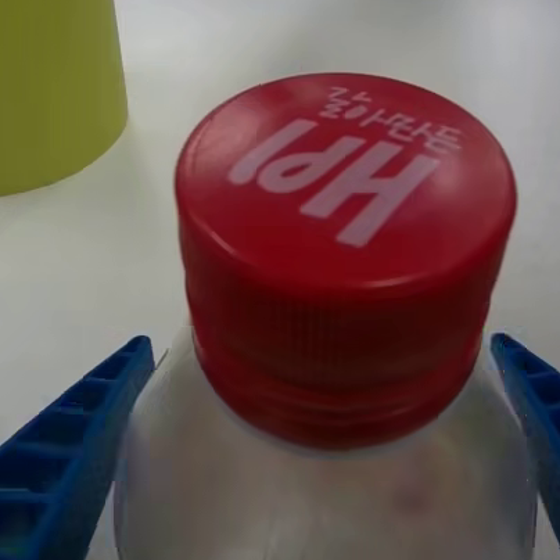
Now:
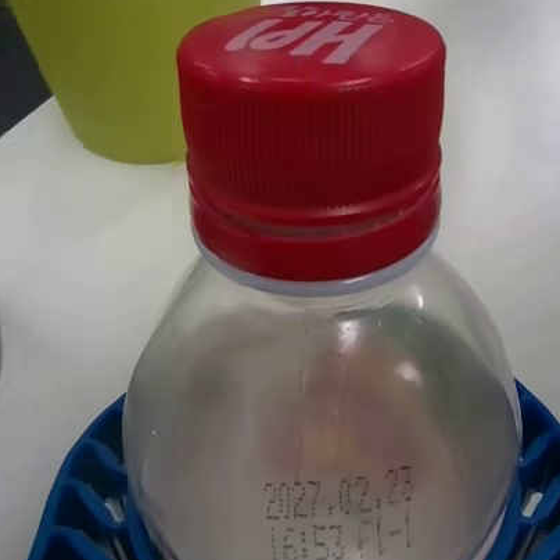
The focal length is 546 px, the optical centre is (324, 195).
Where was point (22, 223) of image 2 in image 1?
out of view
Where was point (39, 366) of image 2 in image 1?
out of view
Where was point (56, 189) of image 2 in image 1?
out of view
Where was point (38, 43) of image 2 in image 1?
out of view
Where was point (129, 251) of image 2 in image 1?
out of view
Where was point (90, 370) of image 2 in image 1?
out of view
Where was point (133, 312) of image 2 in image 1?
out of view
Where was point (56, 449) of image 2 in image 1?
out of view
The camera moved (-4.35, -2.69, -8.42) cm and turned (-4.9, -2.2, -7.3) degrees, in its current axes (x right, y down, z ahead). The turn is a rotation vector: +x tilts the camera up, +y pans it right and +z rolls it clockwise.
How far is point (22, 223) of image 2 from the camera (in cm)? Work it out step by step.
Match in image 1: out of view, so can't triangulate
Depth by eye ≈ 38.3 cm
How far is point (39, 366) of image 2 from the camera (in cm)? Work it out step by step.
Match in image 1: out of view, so can't triangulate
Depth by eye ≈ 31.5 cm
